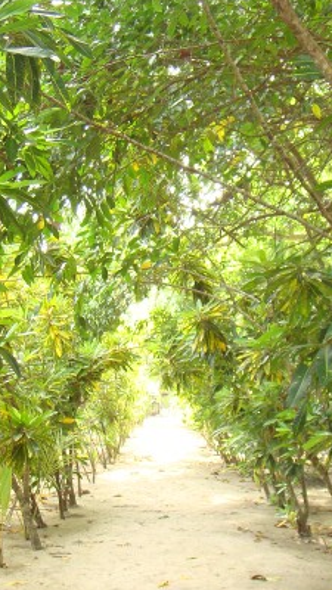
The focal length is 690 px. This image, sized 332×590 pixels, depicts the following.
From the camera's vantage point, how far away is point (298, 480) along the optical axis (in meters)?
6.01

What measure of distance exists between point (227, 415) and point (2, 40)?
5.75 m

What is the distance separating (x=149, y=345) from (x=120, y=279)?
9.22 feet

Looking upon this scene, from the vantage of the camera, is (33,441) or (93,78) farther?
(33,441)

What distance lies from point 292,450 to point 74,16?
3434 millimetres

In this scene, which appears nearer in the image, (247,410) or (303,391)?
(303,391)

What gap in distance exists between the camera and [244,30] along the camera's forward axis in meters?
2.47

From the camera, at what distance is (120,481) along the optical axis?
11414 mm

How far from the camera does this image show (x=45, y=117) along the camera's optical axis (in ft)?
7.74

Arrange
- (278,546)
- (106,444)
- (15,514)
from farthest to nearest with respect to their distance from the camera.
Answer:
(106,444)
(15,514)
(278,546)

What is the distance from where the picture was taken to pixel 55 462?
6.17 m

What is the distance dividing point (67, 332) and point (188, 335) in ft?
3.82

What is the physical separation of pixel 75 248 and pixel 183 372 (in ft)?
12.6

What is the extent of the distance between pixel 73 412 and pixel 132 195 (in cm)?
425

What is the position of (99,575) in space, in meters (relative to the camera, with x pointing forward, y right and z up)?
(5.03, -0.48, -2.02)

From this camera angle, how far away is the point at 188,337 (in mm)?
6161

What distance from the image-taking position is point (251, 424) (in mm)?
6225

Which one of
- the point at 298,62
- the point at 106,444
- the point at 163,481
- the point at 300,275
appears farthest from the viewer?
the point at 106,444

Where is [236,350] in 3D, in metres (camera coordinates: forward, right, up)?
(6.31, 0.65, -0.50)

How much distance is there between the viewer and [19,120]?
7.62 feet

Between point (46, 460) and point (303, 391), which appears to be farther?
point (46, 460)

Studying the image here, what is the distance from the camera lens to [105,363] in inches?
282

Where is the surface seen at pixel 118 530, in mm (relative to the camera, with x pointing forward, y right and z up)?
(6929, -471, -2340)
